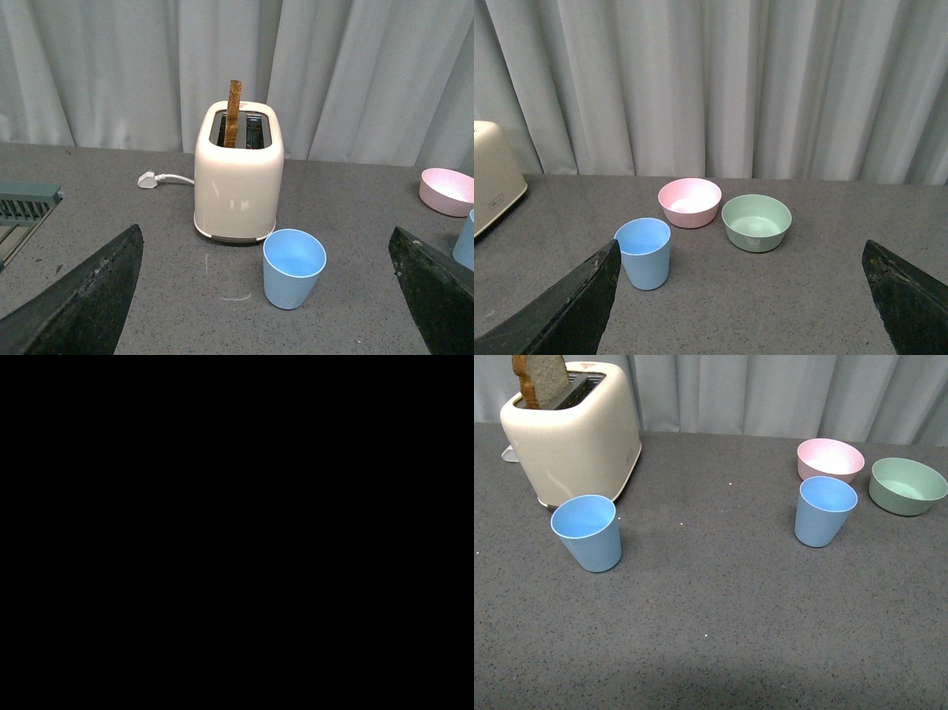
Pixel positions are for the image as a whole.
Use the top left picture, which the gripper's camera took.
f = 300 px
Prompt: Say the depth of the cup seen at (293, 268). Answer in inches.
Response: around 16.3 inches

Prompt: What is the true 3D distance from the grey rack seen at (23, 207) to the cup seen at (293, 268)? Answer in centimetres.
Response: around 53.0 centimetres

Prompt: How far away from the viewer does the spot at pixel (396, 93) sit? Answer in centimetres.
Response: around 62.6 centimetres

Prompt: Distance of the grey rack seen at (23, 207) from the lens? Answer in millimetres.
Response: around 576 millimetres

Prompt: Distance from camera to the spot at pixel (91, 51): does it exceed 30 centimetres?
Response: yes

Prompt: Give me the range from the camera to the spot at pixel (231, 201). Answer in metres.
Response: around 0.424 metres

